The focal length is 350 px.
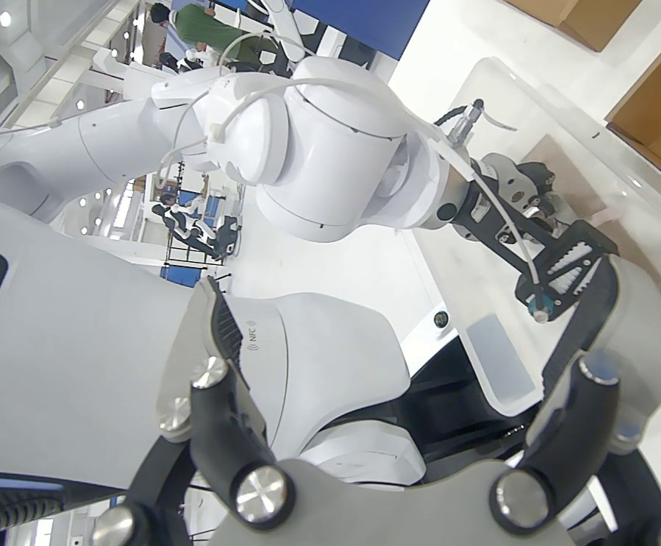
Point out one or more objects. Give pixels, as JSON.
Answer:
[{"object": "clear tray", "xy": [643, 182]}]

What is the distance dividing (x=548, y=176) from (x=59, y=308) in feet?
1.429

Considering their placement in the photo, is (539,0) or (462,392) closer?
(539,0)

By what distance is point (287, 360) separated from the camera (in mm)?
434

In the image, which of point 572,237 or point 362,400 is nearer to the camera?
point 572,237

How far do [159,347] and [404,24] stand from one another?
1.480 metres

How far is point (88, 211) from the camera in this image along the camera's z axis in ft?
15.333

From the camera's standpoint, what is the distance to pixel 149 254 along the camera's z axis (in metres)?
4.697

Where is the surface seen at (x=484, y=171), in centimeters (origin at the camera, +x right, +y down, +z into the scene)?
(12.4, -8.1, 26.2)

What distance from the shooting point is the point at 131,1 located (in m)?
5.432

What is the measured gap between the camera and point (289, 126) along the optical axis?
0.654ft

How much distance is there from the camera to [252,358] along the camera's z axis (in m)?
0.409

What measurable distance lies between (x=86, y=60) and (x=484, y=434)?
21.454 ft

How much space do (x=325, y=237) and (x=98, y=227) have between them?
209.33 inches

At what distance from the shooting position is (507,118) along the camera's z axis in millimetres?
397

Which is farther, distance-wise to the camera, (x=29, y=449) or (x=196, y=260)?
(x=196, y=260)

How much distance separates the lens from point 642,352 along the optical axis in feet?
0.219

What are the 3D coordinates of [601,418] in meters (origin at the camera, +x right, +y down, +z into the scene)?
(0.052, 0.028, 0.060)
